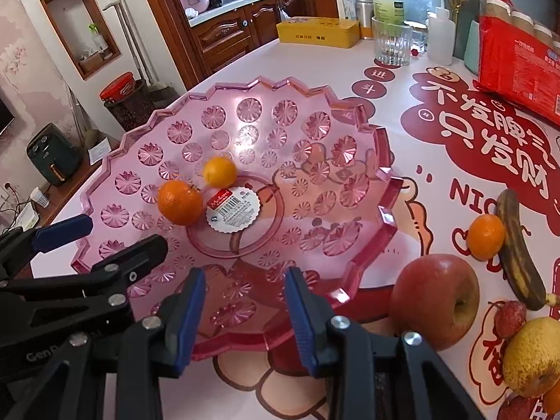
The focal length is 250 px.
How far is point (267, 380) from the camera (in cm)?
15.1
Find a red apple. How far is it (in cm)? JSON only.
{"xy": [434, 300], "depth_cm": 10.7}
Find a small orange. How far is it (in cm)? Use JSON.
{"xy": [180, 201], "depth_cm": 21.5}
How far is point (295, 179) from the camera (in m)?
0.240
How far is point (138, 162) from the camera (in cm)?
26.1
